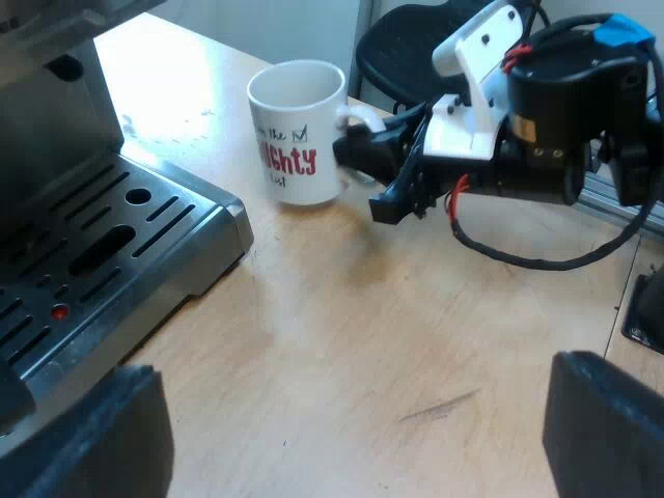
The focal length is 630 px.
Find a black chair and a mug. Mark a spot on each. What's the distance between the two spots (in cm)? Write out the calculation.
Black chair: at (415, 42), depth: about 113.1 cm
Mug: at (296, 130), depth: about 48.7 cm
Offset in the image plane: about 33.9 cm
Depth offset = 113.1 - 48.7 = 64.4 cm
Straight-line distance = sqrt(offset in the image plane^2 + depth offset^2) = sqrt(33.9^2 + 64.4^2) = 72.8 cm
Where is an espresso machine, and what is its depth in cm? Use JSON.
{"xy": [62, 114], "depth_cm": 45.3}
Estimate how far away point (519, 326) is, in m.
0.508
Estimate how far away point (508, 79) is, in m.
0.377
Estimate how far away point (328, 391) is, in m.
0.448
